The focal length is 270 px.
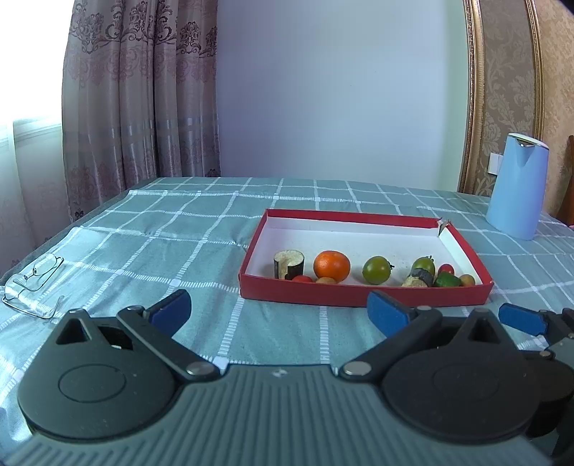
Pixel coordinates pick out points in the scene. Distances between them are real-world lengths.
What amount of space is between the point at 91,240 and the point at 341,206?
0.501 m

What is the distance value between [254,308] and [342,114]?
1.081 meters

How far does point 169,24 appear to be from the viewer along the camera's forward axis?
79.1 cm

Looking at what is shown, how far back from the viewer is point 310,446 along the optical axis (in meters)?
0.037

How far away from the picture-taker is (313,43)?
102.3 centimetres

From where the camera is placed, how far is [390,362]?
0.062 m

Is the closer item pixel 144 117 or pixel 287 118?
pixel 144 117

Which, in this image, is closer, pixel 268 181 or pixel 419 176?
pixel 268 181

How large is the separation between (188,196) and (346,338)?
1.593 ft

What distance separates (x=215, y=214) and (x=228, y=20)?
4.000 feet

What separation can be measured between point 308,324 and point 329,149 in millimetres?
1073

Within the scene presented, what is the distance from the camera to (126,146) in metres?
0.828

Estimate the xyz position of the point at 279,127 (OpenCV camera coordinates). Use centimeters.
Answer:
(-0.2, -49.0, 124.3)

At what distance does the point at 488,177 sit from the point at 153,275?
4.019 feet

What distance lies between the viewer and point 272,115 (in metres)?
1.231

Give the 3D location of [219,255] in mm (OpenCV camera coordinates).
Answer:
(-86, 39, 372)

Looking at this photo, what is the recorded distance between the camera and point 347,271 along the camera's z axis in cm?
30.7

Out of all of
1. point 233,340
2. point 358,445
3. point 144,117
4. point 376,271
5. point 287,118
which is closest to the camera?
point 358,445

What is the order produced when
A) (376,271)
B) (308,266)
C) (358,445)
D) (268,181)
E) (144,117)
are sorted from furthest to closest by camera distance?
(144,117)
(268,181)
(308,266)
(376,271)
(358,445)

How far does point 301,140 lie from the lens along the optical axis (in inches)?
48.54

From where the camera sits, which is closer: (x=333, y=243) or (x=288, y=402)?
(x=288, y=402)

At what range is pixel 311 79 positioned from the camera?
1.101m

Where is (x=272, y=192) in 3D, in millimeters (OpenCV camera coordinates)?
(-17, -84, 634)
